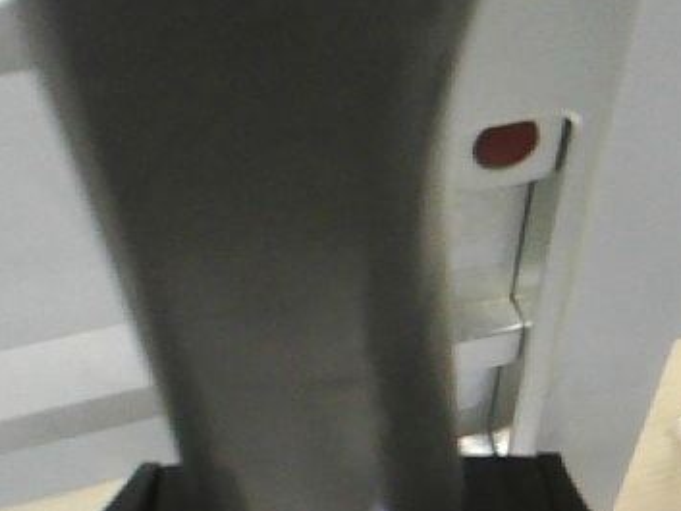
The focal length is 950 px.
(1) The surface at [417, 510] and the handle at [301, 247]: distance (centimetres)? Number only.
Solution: 3.6
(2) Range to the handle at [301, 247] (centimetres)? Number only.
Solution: 6.1
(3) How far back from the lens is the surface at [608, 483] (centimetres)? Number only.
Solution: 30.0
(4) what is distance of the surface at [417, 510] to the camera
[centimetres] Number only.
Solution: 8.6
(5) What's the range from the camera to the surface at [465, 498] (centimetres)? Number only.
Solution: 9.8
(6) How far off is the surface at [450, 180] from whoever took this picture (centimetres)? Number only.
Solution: 22.3
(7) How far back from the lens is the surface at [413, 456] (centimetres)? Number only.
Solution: 8.1
